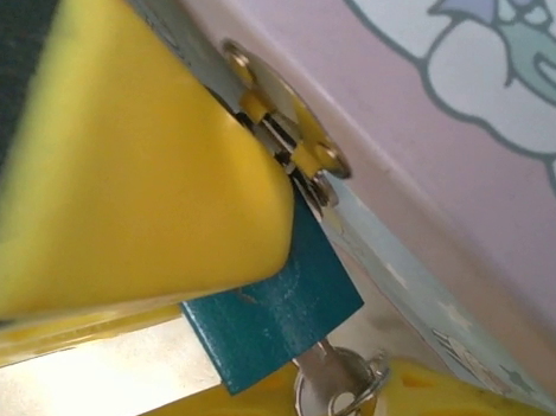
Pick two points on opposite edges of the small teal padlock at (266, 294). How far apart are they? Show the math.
True size ≈ 2.3 cm
Opposite edges: (198, 337), (334, 252)
Size in the image = √((334 - 198)² + (337 - 252)²) = 160 px
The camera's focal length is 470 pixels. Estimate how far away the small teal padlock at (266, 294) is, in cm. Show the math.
Depth = focal length × true size / size in the image = 470 × 2.3 / 160 = 6.8 cm
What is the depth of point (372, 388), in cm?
7.4
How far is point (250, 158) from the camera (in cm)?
6.1
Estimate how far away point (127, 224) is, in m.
0.045
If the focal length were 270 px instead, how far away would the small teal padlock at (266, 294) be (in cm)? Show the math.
Depth = focal length × true size / size in the image = 270 × 2.3 / 160 = 3.9 cm
